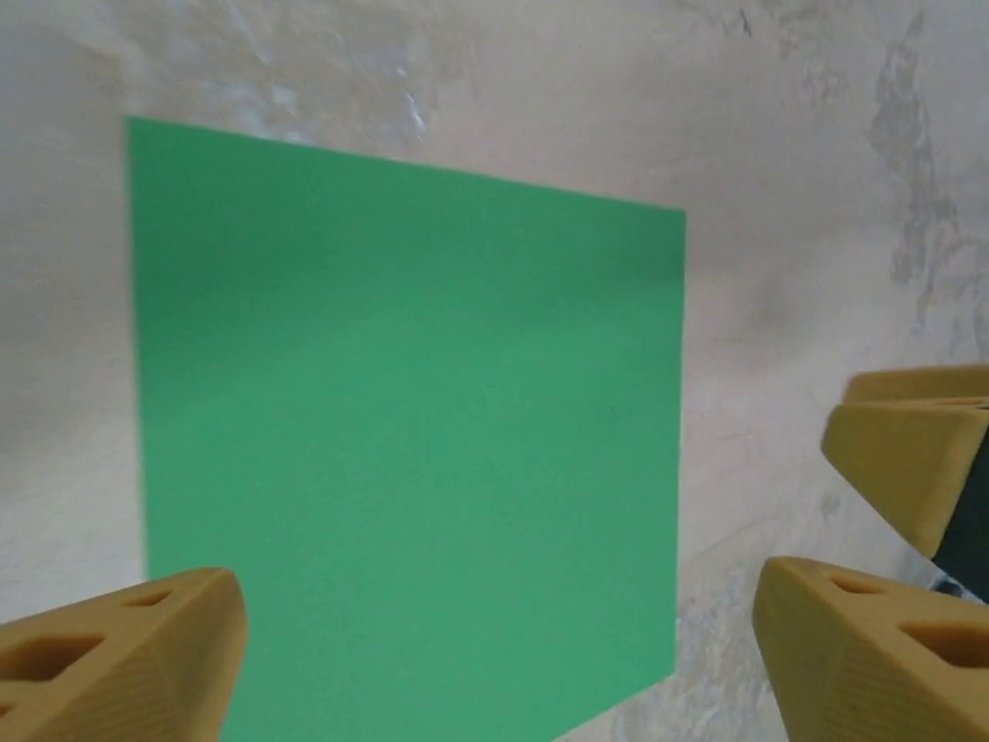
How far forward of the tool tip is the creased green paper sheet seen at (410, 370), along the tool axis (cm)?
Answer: 9 centimeters along the approach axis.
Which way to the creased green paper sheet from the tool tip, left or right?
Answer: The answer is left.
